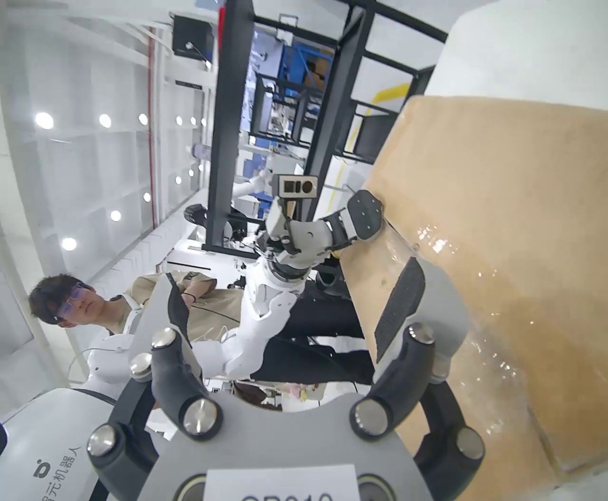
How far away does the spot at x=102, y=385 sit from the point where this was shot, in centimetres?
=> Roughly 41.0 centimetres from the viewpoint.
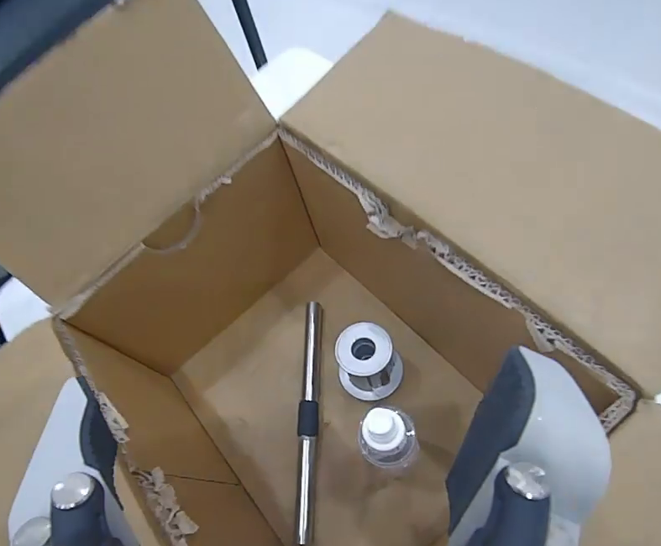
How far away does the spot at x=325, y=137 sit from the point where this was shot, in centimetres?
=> Roughly 30.6 centimetres from the viewpoint.
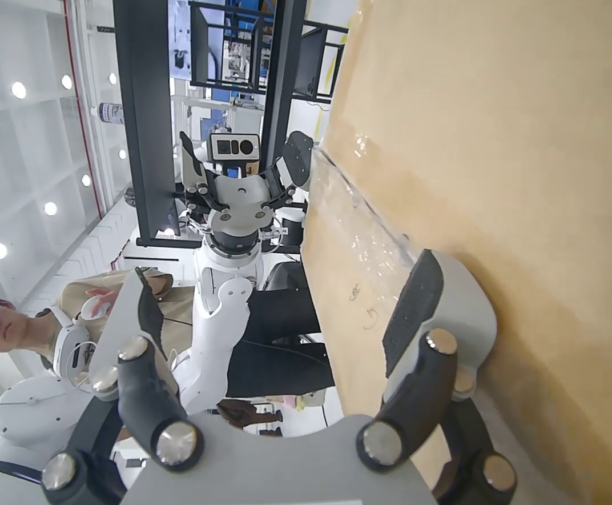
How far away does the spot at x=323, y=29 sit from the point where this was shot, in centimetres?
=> Roughly 130.5 centimetres from the viewpoint.
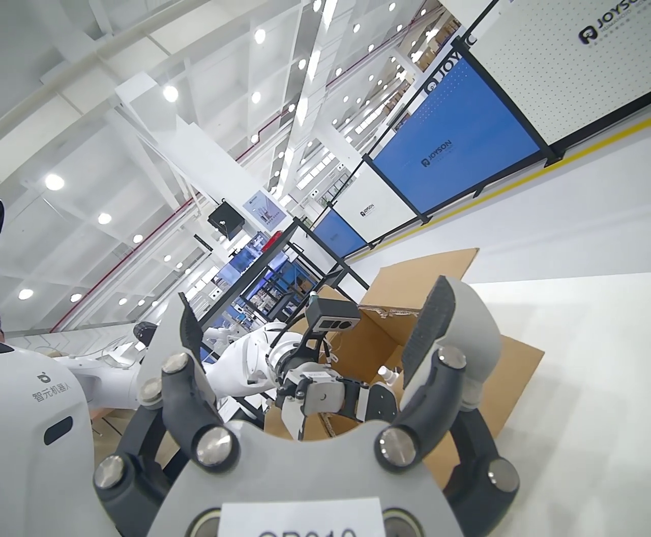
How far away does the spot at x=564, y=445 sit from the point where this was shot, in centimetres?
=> Roughly 25.2 centimetres from the viewpoint.
